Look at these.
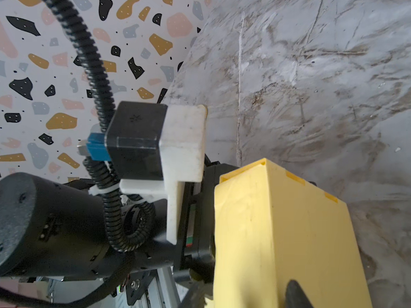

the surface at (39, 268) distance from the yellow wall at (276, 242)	0.140 m.
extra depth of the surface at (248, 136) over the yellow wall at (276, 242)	0.199 m.
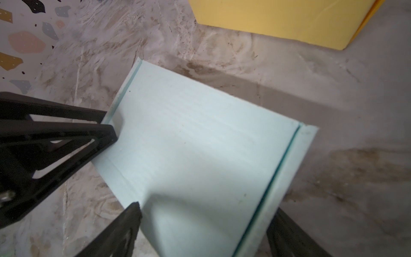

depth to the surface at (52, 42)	0.415 m.
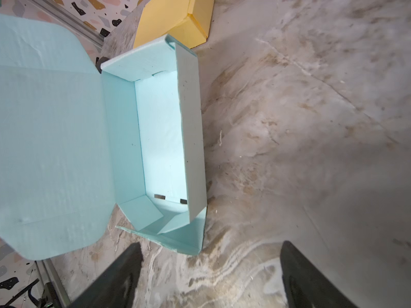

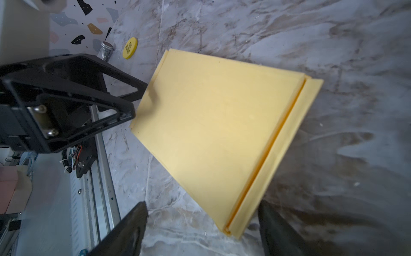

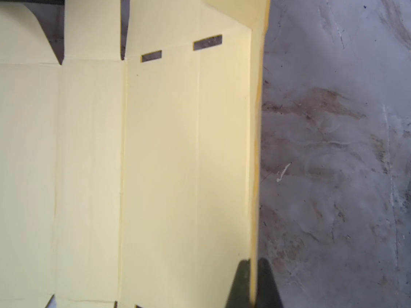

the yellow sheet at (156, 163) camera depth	0.149 m.
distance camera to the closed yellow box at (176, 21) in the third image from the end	0.245 m.
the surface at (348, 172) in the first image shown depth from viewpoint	0.179 m.
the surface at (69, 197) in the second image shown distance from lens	0.196 m.
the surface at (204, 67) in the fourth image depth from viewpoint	0.130 m.
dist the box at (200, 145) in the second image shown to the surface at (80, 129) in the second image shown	0.090 m.
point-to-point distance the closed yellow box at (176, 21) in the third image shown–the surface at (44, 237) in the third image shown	0.284 m.
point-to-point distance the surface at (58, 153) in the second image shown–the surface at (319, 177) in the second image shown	0.219 m.
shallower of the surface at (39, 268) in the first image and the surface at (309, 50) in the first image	The surface at (39, 268) in the first image.
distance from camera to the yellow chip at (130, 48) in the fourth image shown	0.328 m.
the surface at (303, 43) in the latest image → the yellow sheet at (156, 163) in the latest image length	0.165 m.
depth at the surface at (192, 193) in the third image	0.158 m.
